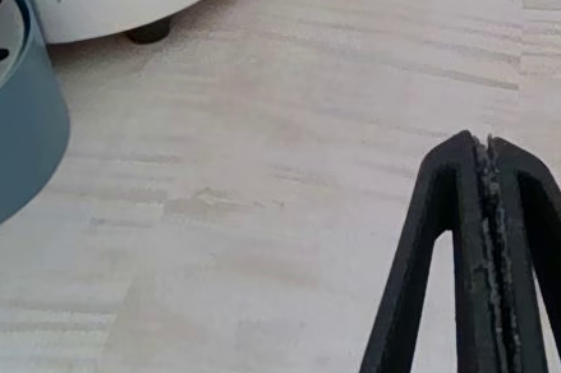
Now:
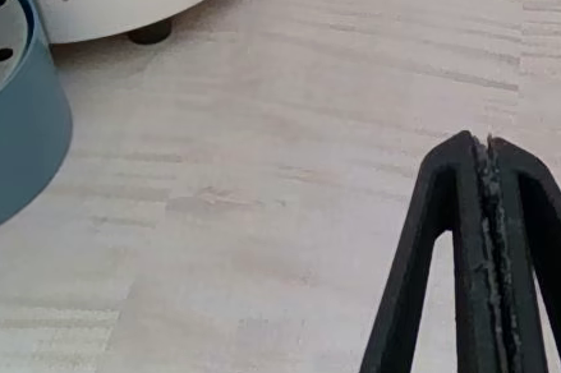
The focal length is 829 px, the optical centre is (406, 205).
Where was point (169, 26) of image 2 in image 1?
[167, 25]
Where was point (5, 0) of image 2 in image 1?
[1, 0]
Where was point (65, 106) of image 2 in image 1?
[63, 107]
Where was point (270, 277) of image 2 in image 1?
[268, 280]
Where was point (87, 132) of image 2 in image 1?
[84, 132]
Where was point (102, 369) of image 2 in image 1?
out of view
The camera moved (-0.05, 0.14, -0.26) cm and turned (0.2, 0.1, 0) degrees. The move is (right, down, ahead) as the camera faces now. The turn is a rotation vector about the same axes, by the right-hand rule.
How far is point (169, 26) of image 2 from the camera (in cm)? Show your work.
Match in image 1: (167, 25)
Lens distortion: small
Without the rotation = (167, 25) rotated by (-0.2, -0.1, 0) degrees = (166, 28)
Parallax in x = 166 - 169 = -3 px, too small to triangulate
Depth by eye: about 37.7 cm
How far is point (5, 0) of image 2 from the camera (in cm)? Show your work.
Match in image 1: (1, 0)
Lens distortion: small
Without the rotation = (1, 0) rotated by (-0.2, -0.1, 0) degrees = (0, 3)
Parallax in x = 0 - 5 = -5 px, too small to triangulate
Depth by eye: about 31.7 cm
